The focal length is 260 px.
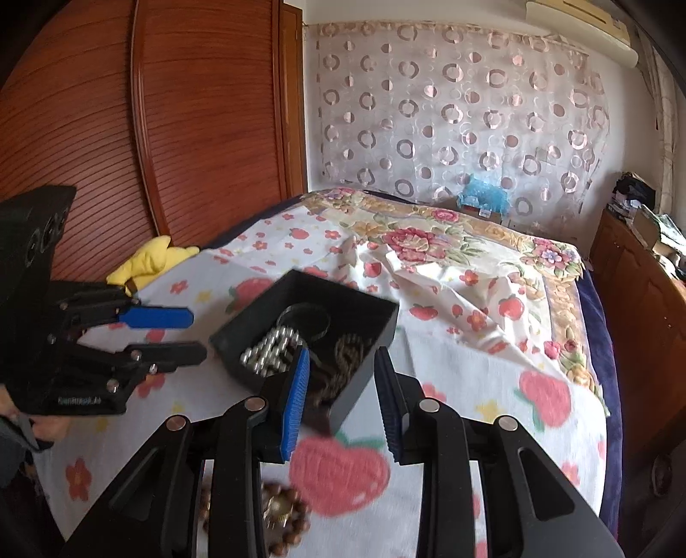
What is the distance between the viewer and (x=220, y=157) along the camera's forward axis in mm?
884

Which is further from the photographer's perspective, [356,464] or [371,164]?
[371,164]

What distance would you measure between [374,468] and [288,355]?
13.3cm

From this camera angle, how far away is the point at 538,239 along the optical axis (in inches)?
39.19

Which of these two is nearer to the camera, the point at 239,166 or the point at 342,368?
the point at 342,368

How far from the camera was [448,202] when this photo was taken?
71.59 inches

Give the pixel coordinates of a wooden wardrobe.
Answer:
(171, 128)

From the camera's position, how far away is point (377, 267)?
855mm

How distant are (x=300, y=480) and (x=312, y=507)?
0.96 inches

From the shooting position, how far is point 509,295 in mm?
586

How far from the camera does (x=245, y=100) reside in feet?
2.814

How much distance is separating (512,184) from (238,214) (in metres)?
1.770

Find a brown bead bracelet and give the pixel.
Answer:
(283, 519)

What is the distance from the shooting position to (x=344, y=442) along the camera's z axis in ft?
0.628

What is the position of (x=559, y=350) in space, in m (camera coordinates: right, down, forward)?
(0.619, 0.174, 0.547)

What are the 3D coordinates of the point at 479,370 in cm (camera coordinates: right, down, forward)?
(14.3, 8.4, 23.9)

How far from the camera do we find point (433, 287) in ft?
2.361

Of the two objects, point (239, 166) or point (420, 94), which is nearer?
point (239, 166)

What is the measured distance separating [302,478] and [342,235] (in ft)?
3.147
